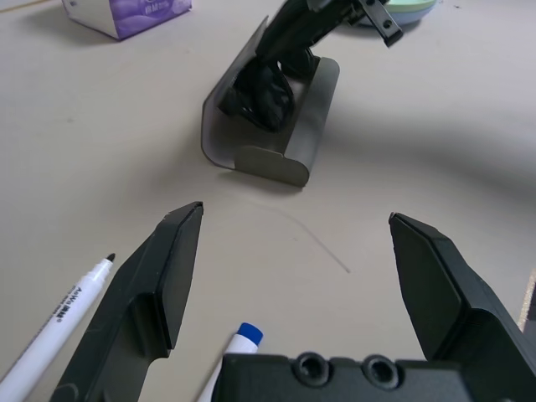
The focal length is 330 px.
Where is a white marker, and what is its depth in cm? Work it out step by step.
Pixel: (21, 378)
Edges: (48, 320), (68, 336)
Apparent size = √((68 − 48)² + (336 − 320)²) = 26 px
Real size ≈ 1.3 cm
Distance from the camera = focal length × real size ÷ apparent size = 330 × 1.3 ÷ 26 = 16.5 cm
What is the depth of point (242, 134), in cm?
28.6
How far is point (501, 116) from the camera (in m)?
0.338
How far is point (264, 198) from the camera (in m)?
0.249
